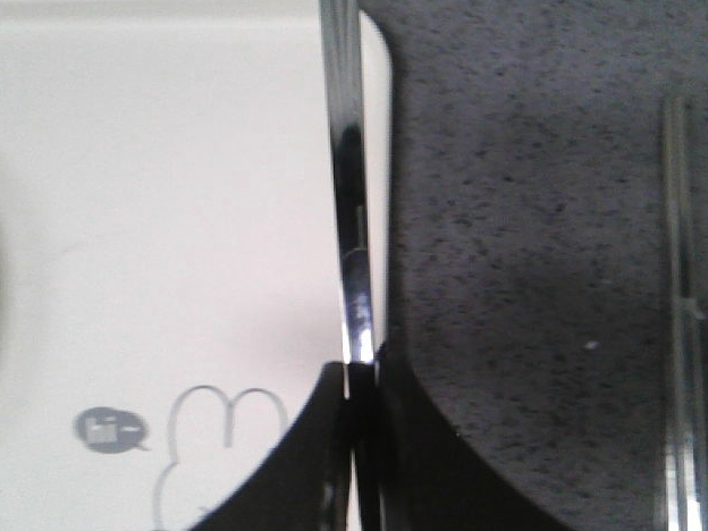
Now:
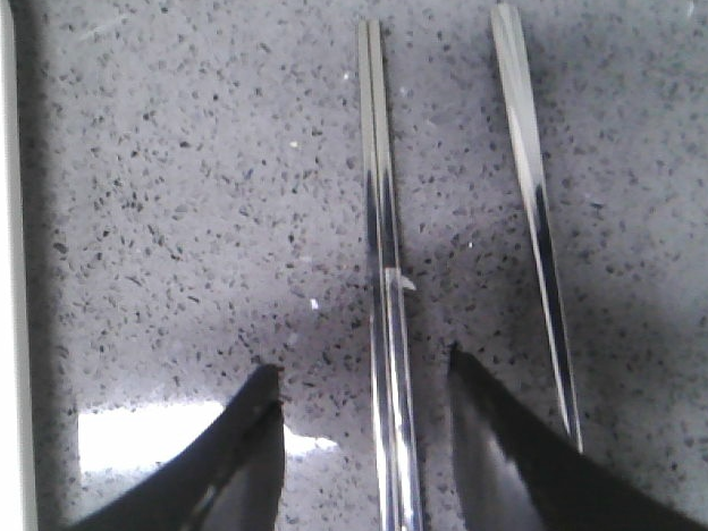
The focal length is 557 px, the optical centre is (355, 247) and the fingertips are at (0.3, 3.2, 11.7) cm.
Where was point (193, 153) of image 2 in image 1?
[515, 187]
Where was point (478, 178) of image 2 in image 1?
out of view
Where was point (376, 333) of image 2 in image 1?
[668, 350]
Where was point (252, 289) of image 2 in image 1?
[557, 300]
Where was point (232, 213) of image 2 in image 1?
[544, 237]
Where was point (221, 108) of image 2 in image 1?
[540, 153]
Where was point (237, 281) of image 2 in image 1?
[545, 292]
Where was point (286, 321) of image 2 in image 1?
[586, 330]
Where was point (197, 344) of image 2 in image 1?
[508, 338]
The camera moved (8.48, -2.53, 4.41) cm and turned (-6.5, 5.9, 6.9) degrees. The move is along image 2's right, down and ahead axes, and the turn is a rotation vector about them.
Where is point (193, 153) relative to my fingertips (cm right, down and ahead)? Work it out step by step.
In image 1: (515, 187)
Lens distortion: small
With the camera's turn undone = (515, 187) rotated by (6.5, -5.9, -6.9) degrees = (445, 109)
Parallax in x = 445 - 193 = 252 px
Pixels from centre = 445 - 355 = 90 px
Depth = (focal length * move right - pixels from centre * move ahead) / parallax = (557 * 8.48 - 90 * 4.41) / 252 = (4723.36 - 396.9) / 252 = 4326.46 / 252 = 17.2 cm
Right of the camera = (x - centre x) * depth / focal length = (193 - 355) * 17.2 / 557 = -5.0 cm
Down from the camera = (y - centre y) * depth / focal length = (153 - 247) * 17.2 / 557 = -2.9 cm
Offset = (right, down, depth) - fingertips = (-5.0, -2.9, 17.2) - (0.3, 3.2, 11.7) = (-5.3, -6.1, 5.5) cm
Between the fingers? no
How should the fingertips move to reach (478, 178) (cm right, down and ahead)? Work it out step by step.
In image 1: out of view, so can't triangulate
Estimated depth: about 17.0 cm
Right of the camera = (x - centre x) * depth / focal length = (478 - 355) * 17.0 / 557 = 3.8 cm
Down from the camera = (y - centre y) * depth / focal length = (178 - 247) * 17.0 / 557 = -2.1 cm
Offset = (right, down, depth) - fingertips = (3.8, -2.1, 17.0) - (0.3, 3.2, 11.7) = (3.5, -5.3, 5.3) cm
Between the fingers? no
